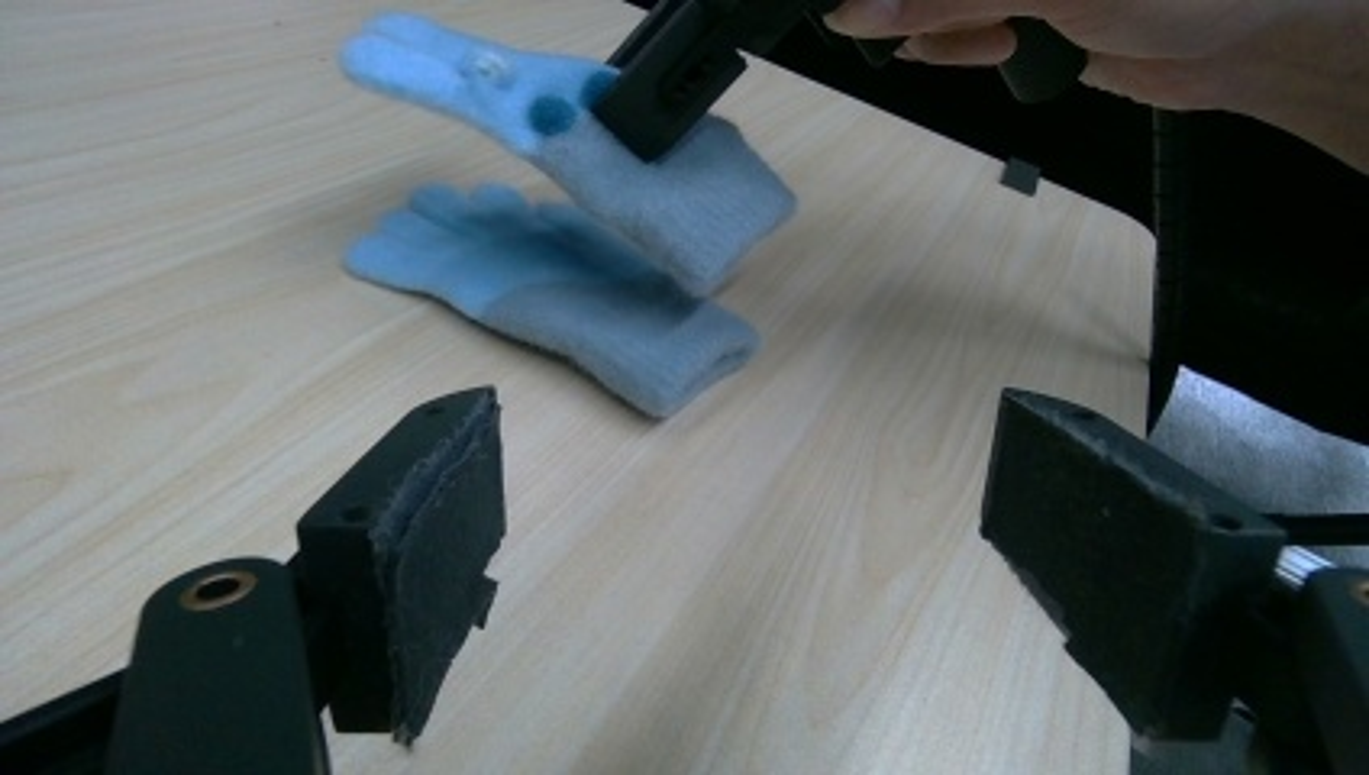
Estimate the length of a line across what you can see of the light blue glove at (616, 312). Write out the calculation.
True size ≈ 13.1 cm
Edge pixels: (402, 210), (734, 369)
Apparent size = √((734 - 402)² + (369 - 210)²) = 368 px
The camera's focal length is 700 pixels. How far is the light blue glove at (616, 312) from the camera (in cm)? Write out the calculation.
Distance from the camera = focal length · true size / apparent size = 700 · 13.1 / 368 = 24.9 cm
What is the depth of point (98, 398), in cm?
17.2
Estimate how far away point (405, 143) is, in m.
0.293
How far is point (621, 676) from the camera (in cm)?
15.1
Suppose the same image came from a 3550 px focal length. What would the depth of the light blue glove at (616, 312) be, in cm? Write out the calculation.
Distance from the camera = focal length · true size / apparent size = 3550 · 13.1 / 368 = 126.4 cm
